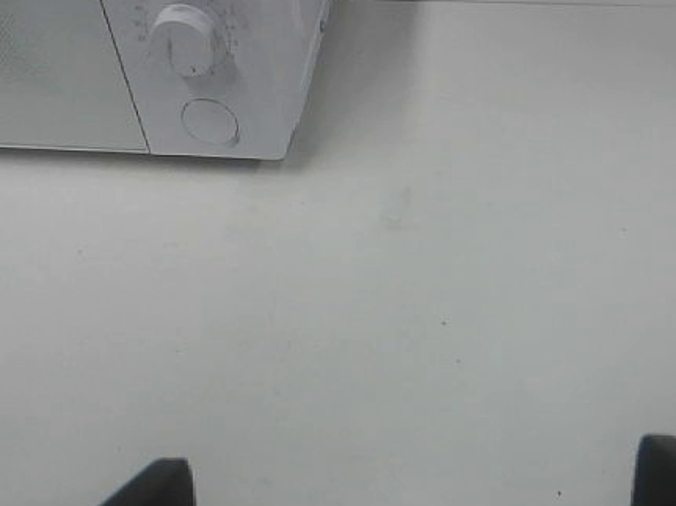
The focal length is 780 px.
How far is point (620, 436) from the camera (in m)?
0.395
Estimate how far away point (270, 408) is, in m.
0.408
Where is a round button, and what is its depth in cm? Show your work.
Position in the image: (207, 119)
Edge pixels: (182, 121), (236, 121)
Span in the image = 236 - 182 = 54 px
True span ≈ 3.4 cm
Depth = focal length * true span / span in the image = 780 * 3.4 / 54 = 49.1 cm
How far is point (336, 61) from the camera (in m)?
0.609
